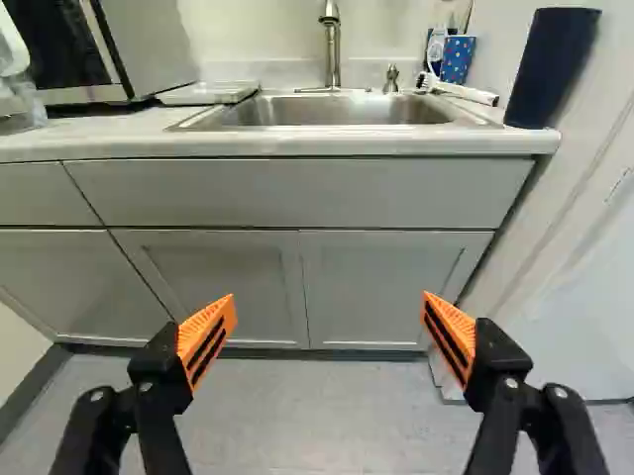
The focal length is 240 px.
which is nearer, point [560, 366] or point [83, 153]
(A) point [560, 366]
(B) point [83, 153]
(B) point [83, 153]
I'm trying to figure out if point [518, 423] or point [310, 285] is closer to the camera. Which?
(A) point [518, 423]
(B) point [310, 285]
(A) point [518, 423]
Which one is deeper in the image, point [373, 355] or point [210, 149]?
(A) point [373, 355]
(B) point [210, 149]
(A) point [373, 355]
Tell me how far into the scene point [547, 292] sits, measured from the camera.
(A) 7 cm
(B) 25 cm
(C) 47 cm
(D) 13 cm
(C) 47 cm
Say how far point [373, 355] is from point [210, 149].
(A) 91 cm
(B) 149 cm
(A) 91 cm
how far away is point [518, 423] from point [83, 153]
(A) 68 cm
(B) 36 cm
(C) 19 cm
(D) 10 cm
(A) 68 cm
